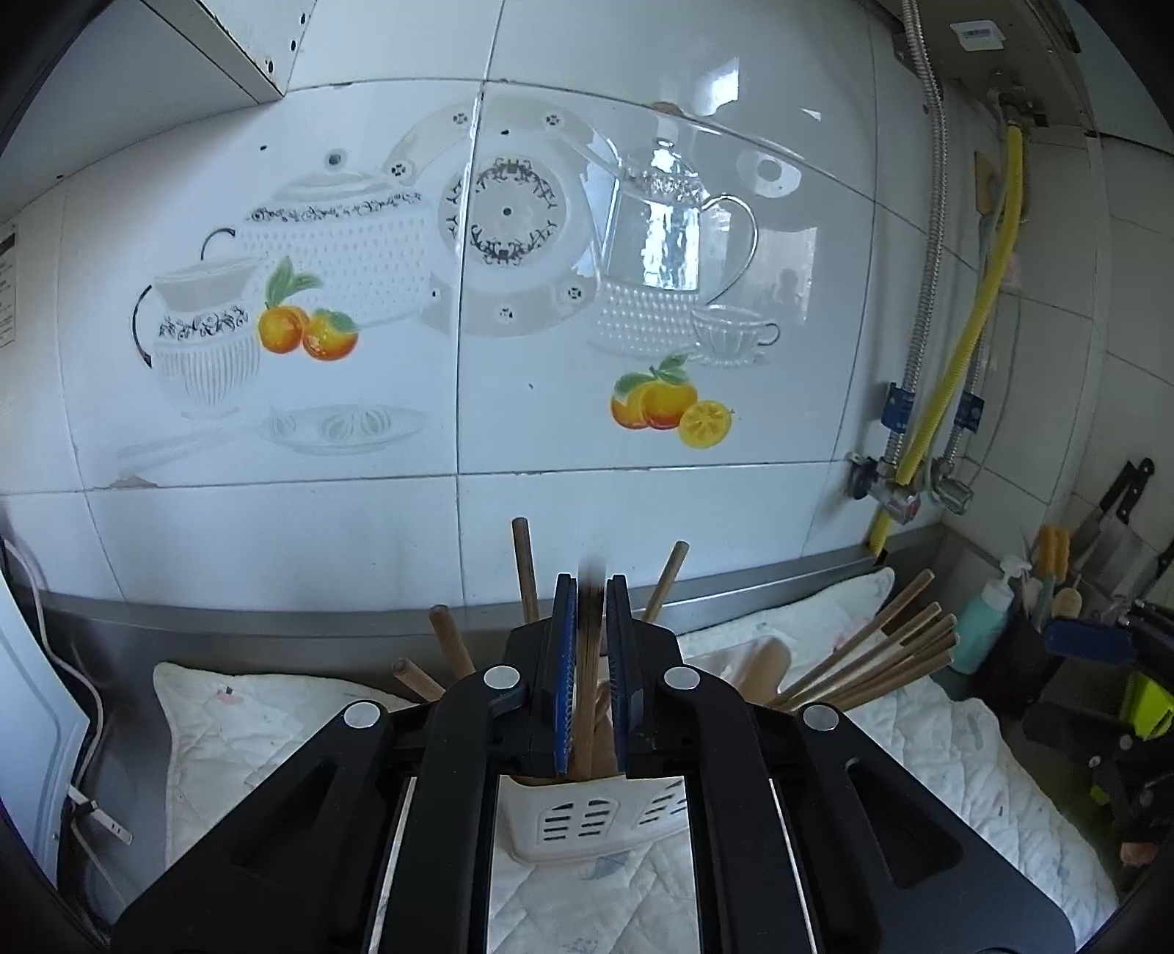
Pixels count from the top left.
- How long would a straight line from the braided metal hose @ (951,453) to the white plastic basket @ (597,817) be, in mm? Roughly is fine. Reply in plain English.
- A straight line from the braided metal hose @ (951,453) to the white plastic basket @ (597,817) would be 510 millimetres long.
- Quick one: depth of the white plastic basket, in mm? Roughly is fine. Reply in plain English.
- The white plastic basket lies at roughly 202 millimetres from the camera.
